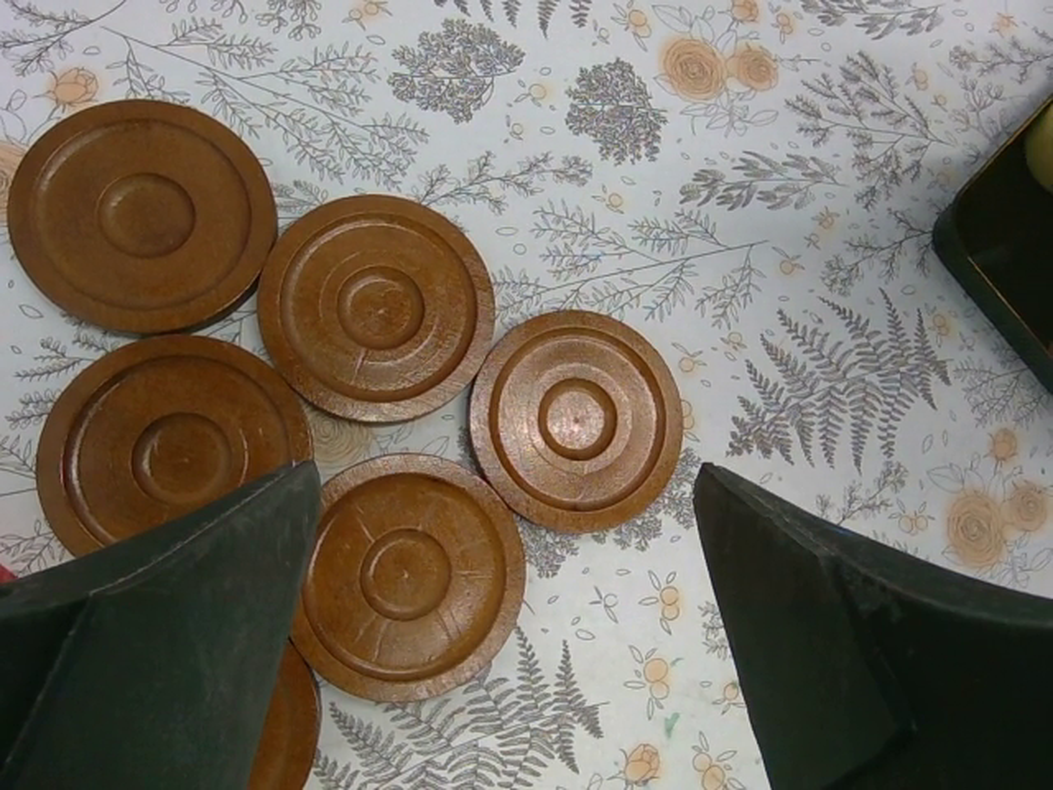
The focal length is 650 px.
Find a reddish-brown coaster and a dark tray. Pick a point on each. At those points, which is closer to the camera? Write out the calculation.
Reddish-brown coaster: pixel (143, 218), depth: about 28.7 cm
Dark tray: pixel (992, 237), depth: about 39.8 cm
Comparison: 28.7 < 39.8
Closer: reddish-brown coaster
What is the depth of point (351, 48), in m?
0.328
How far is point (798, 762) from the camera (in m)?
0.097
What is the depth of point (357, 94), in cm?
32.5
